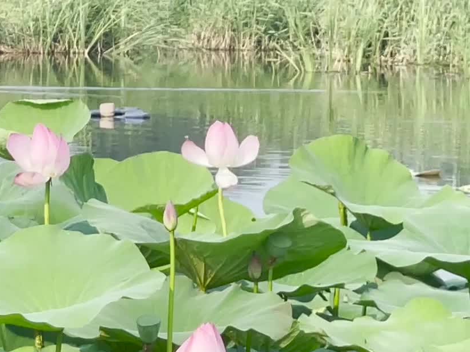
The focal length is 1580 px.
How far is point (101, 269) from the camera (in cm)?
301.3
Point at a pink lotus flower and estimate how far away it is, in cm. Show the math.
Position in the image: (222, 152)
Endpoints: (181, 150), (256, 154)
Size in the image = sqrt((256 - 181)**2 + (154 - 150)**2) = 75 px
Physical size ~ 16.5 cm
Depth = focal length * physical size / size in the image = 1580 * 16.5 / 75 = 347.6 cm
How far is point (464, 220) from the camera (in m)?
3.765
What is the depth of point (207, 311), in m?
3.256
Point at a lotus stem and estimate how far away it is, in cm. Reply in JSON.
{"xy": [170, 307], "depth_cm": 292.0}
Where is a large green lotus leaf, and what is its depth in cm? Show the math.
Position in the image: (224, 251)
Endpoints: (88, 222), (344, 246)
Size in the image = sqrt((344 - 88)**2 + (246 - 222)**2) = 257 px
Physical size ~ 54.6 cm
Depth = focal length * physical size / size in the image = 1580 * 54.6 / 257 = 335.7 cm
